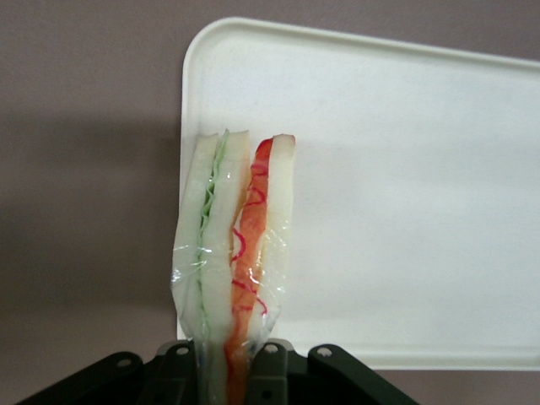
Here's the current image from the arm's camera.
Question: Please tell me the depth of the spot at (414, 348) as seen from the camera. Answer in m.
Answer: 0.311 metres

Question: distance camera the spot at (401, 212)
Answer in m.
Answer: 0.265 metres

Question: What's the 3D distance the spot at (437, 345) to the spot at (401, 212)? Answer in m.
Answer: 0.148 metres

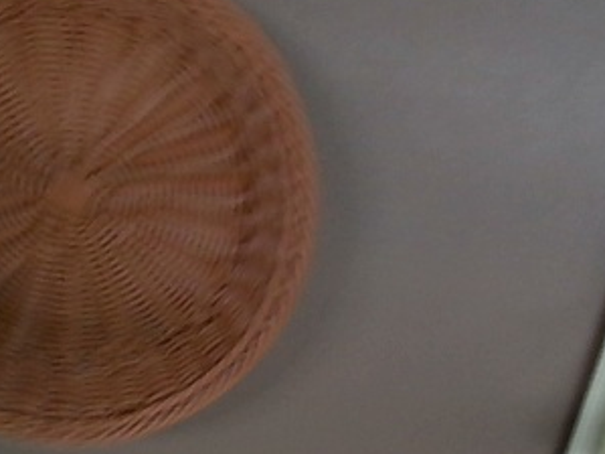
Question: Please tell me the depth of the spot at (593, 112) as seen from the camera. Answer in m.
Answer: 0.505 metres

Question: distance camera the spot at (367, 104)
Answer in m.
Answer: 0.498 metres

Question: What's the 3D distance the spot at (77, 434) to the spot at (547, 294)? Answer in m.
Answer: 0.314 metres

